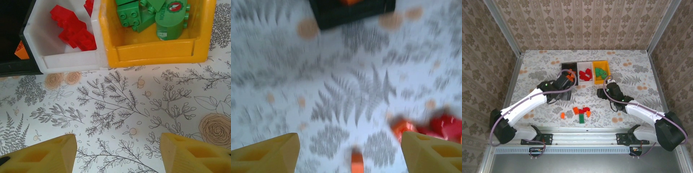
What's the along-axis gap between the gripper tips and the orange brick near x=21, y=50, in millimeters? A rough figure will do.
=> about 196 millimeters
Tell me the sideways offset of the orange brick near x=21, y=50 relative to the end effector. In millimeters, please. A rough figure will do.
=> left 177 millimeters
Robot, how far up or down in your own frame do you need to shift to line up with the orange brick near x=21, y=50, in millimeters? A rough figure will do.
=> up 22 millimeters
